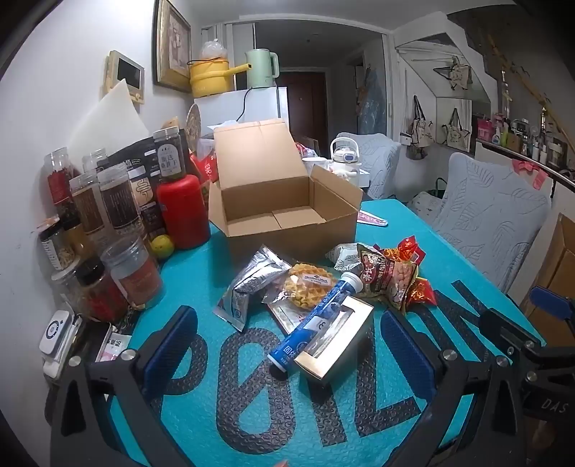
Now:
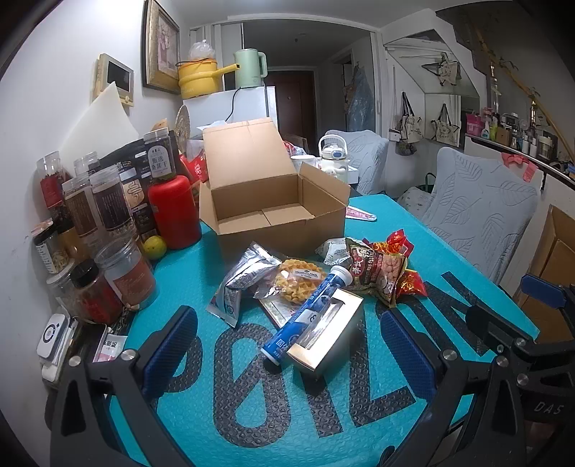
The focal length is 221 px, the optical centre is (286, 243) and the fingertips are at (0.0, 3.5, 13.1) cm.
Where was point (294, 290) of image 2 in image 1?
[303, 296]
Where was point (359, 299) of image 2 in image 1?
[369, 307]
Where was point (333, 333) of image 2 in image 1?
[342, 341]
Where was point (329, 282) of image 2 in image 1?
[339, 289]
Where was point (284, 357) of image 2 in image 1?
[291, 365]
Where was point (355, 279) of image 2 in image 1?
[366, 286]
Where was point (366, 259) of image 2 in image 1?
[377, 266]
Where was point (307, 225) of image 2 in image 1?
[318, 229]
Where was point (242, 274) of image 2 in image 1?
[251, 277]
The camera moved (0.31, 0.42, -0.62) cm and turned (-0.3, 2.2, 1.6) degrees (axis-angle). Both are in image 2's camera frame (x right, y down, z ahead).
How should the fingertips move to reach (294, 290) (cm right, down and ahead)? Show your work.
Match in image 1: (303, 296)
Lens distortion: small
With the camera's turn undone = (303, 296) rotated by (0.3, -2.2, -1.6) degrees = (296, 294)
Disparity in y = 294 - 290 = 4 px, too small to triangulate
Depth by eye ~ 29.3 cm
Right of the camera ~ 1.1 cm
Down from the camera ~ 6.4 cm
From the fingertips = (right, down, depth) - fingertips = (1.1, 6.4, 29.3) - (0.0, 3.5, 13.1) = (1.1, 2.9, 16.2) cm
Between the fingers? no
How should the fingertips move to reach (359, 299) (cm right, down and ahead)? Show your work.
Match in image 1: (369, 307)
Lens distortion: small
With the camera's turn undone = (369, 307) rotated by (0.3, -2.2, -1.6) degrees = (361, 303)
Disparity in y = 303 - 299 = 4 px, too small to triangulate
Depth by eye ~ 23.6 cm
Right of the camera ~ 8.3 cm
Down from the camera ~ 6.4 cm
From the fingertips = (right, down, depth) - fingertips = (8.3, 6.4, 23.6) - (0.0, 3.5, 13.1) = (8.3, 2.9, 10.5) cm
Between the fingers? no
